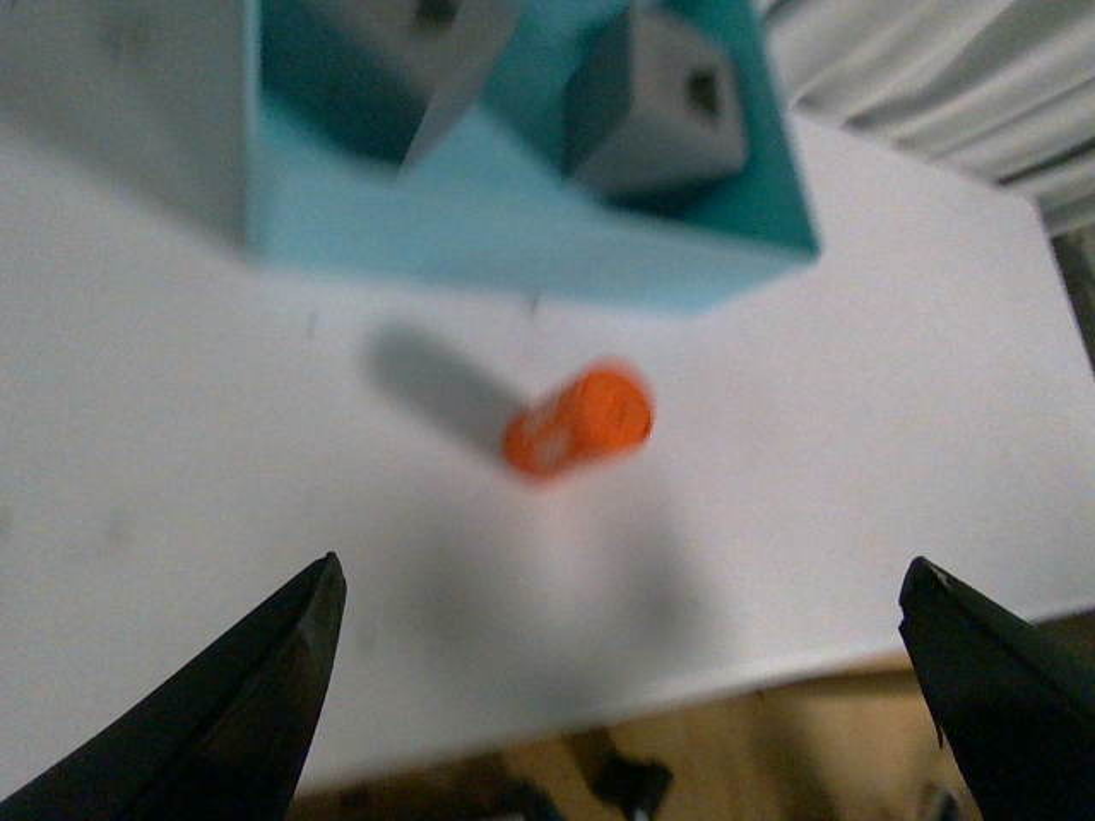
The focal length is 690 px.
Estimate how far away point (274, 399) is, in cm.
33.0
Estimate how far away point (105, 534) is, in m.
0.28
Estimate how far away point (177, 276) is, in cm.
32.5
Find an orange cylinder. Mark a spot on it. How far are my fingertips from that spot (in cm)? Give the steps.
Where the fingertips would meet: pixel (606, 564), depth ~ 10.2 cm
Orange cylinder: pixel (594, 419), depth ~ 30.4 cm
Ahead = object depth - fingertip depth = 30.4 - 10.2 = 20.2 cm
Right of the fingertips ~ 1.2 cm
Down from the fingertips ~ -2.2 cm
Distance = sqrt(ahead**2 + right**2 + down**2) = sqrt(20.2**2 + 1.2**2 + (-2.2)**2) = 20.4 cm
